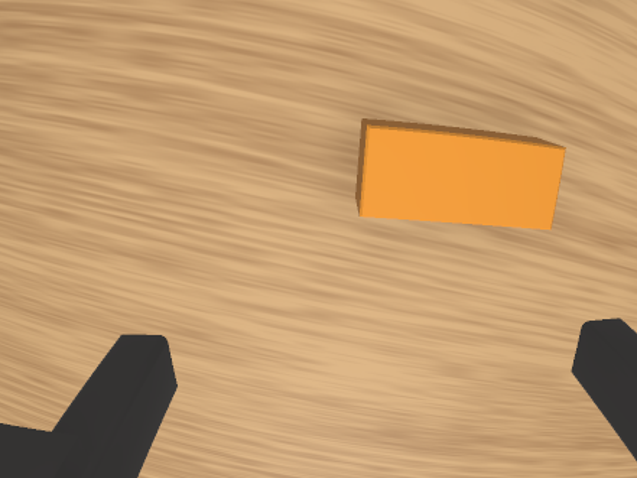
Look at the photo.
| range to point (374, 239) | 17.6 centimeters |
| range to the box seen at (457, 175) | 14.1 centimeters |
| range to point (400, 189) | 14.3 centimeters |
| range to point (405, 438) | 20.9 centimeters |
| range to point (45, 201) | 17.4 centimeters |
